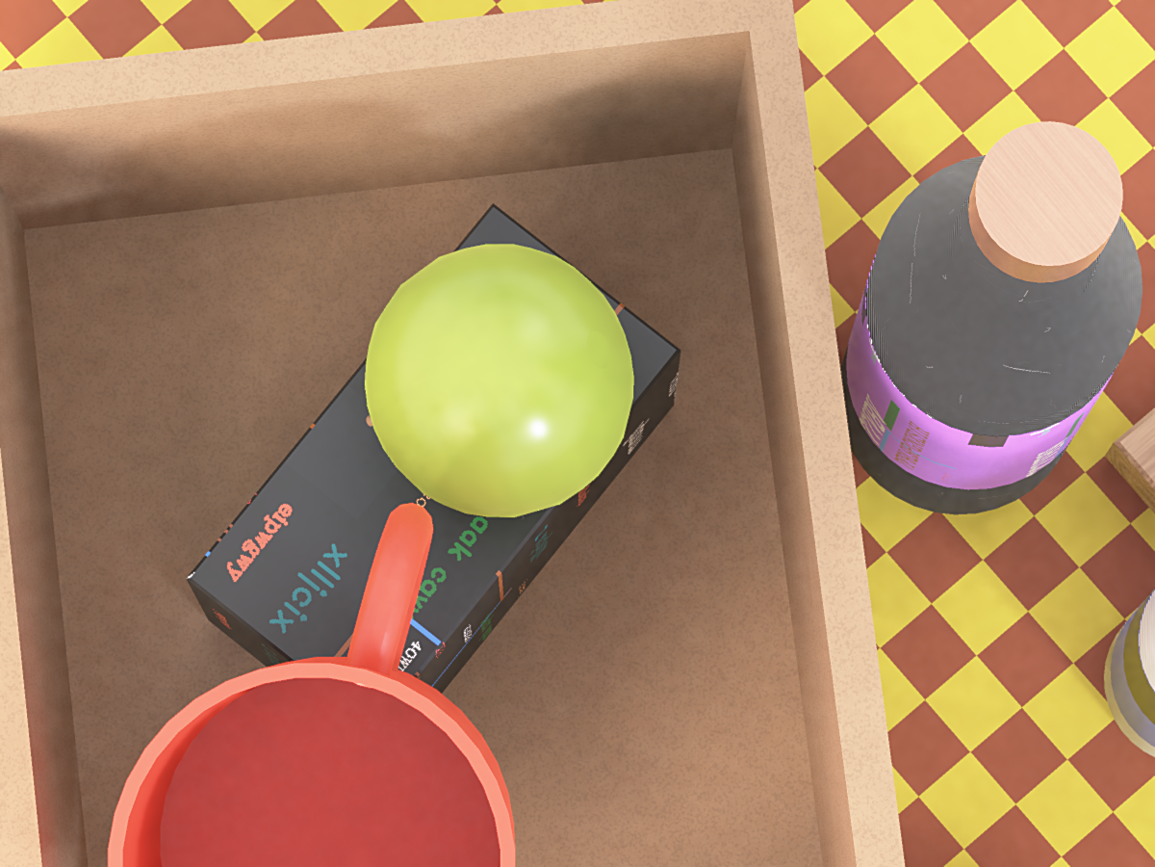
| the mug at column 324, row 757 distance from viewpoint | 111.6 cm. |
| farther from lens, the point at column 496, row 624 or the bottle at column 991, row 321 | The point at column 496, row 624. |
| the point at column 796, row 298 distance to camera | 109.5 cm. |
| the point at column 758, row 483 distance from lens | 120.7 cm. |
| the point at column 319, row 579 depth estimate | 112.6 cm. |
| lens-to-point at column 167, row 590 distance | 120.1 cm. |
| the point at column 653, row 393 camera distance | 114.8 cm. |
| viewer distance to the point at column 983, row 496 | 118.2 cm. |
